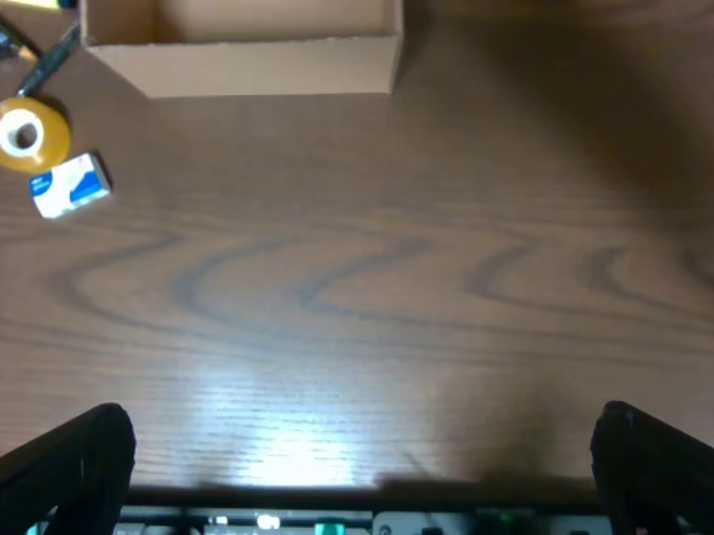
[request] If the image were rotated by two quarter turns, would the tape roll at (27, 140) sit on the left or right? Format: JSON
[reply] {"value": "right"}
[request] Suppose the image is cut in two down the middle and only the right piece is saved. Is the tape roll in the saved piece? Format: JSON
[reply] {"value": "no"}
